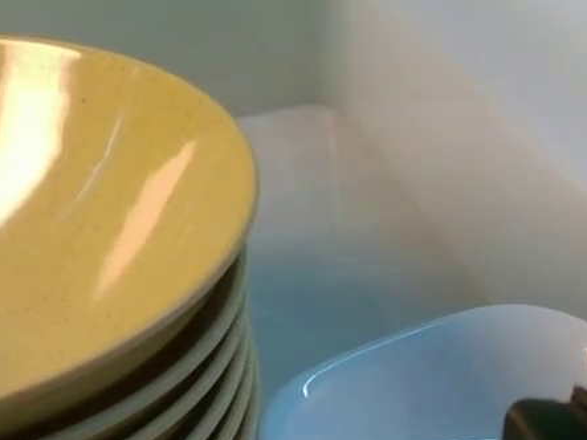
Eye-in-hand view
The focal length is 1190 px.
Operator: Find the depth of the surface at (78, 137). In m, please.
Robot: 0.395 meters.
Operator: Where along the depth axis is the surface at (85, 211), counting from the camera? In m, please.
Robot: 0.385 meters.
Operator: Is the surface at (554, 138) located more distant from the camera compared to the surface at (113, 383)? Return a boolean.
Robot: True
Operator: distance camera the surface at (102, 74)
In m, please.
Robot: 0.394 meters.
